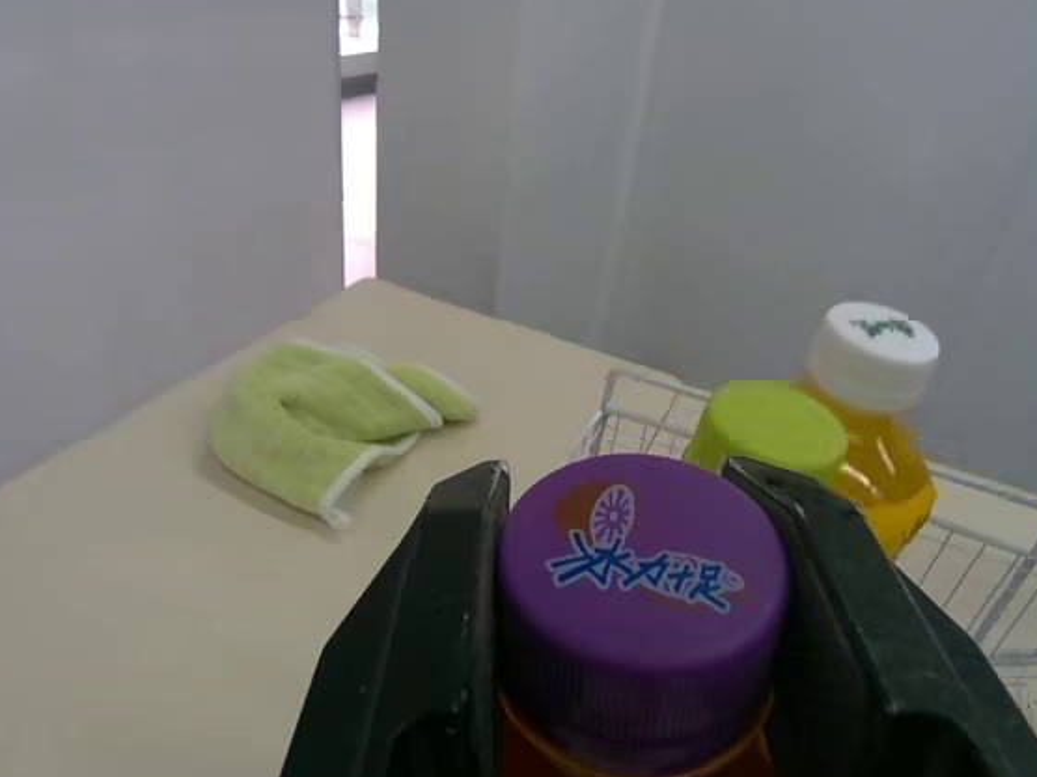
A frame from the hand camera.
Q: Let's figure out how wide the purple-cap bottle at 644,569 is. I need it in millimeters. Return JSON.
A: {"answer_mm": 27}
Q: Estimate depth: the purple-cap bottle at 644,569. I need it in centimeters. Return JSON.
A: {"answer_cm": 7.3}
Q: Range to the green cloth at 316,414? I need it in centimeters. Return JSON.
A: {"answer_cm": 54.0}
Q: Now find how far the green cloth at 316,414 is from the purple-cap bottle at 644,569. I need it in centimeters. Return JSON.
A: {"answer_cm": 50.2}
